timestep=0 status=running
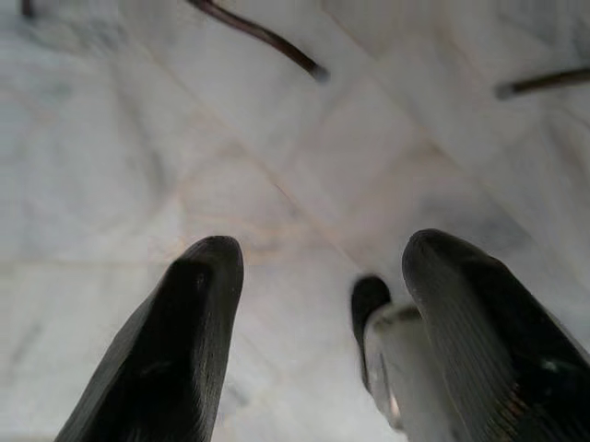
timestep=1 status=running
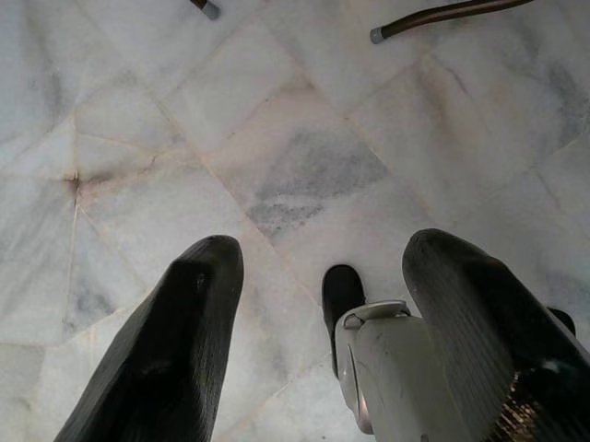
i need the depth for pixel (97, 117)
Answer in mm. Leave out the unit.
743
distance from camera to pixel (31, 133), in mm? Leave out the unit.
753
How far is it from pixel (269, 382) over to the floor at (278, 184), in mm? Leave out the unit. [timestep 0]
351
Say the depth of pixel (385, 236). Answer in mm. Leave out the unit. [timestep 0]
665
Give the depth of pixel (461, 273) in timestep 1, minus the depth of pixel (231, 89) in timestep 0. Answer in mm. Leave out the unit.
-689
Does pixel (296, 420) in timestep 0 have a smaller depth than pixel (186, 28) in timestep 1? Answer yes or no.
Yes.
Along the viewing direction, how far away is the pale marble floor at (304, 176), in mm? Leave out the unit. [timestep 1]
695
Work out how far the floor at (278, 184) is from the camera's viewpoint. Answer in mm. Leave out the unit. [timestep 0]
695
